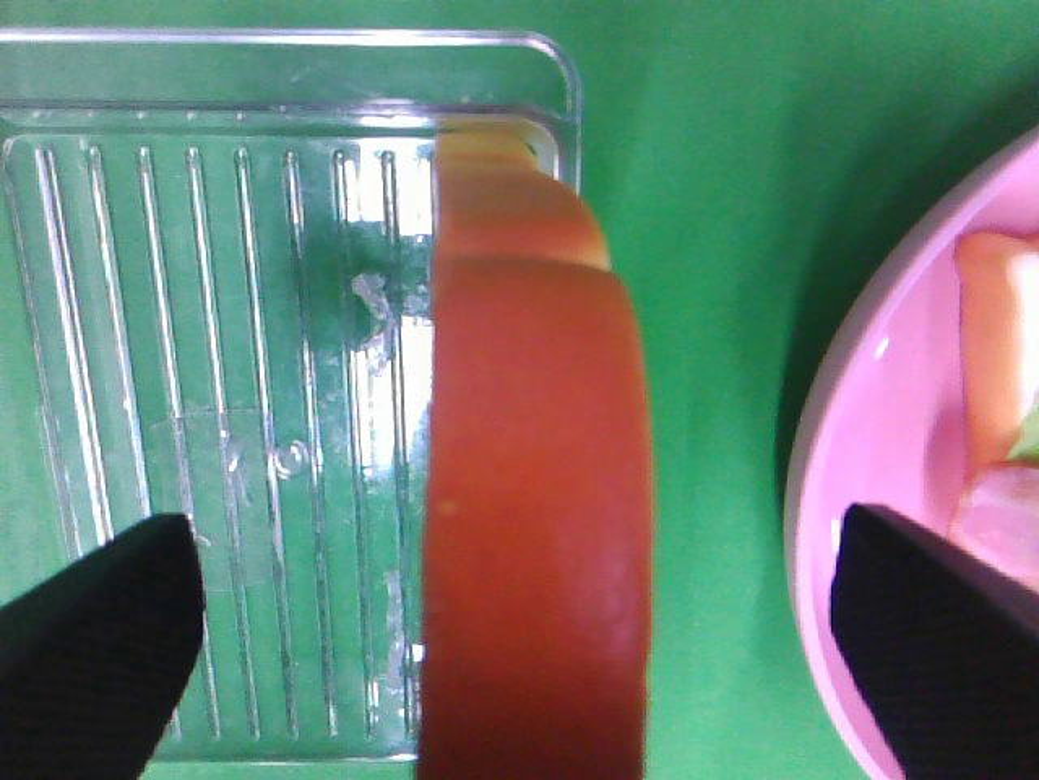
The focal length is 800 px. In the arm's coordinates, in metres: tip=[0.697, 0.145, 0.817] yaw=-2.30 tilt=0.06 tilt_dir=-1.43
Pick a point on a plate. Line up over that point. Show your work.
Plate: at (879, 439)
Spot straight below the gripper: (497, 376)
Error right in the image ≈ 0.095 m
Error up in the image ≈ -0.013 m
Image right, in the arm's axes = (cos(yaw), sin(yaw)) = (cos(-2.30), sin(-2.30)) = (-0.666, -0.746)
Image up, in the arm's axes = (-sin(yaw), cos(yaw)) = (0.746, -0.666)
Move = error right * image right + error up * image up = 0.095 * (-0.666, -0.746) + (-0.013) * (0.746, -0.666) = (-0.073, -0.062) m
Target = tip + move = (0.697, 0.145) + (-0.073, -0.062) = (0.624, 0.083) m
Length of the move = sqrt((-0.073)^2 + (-0.062)^2) = 0.096 m
Lined up before the move (within 0.02 m)? 0.096 >= 0.02, so no
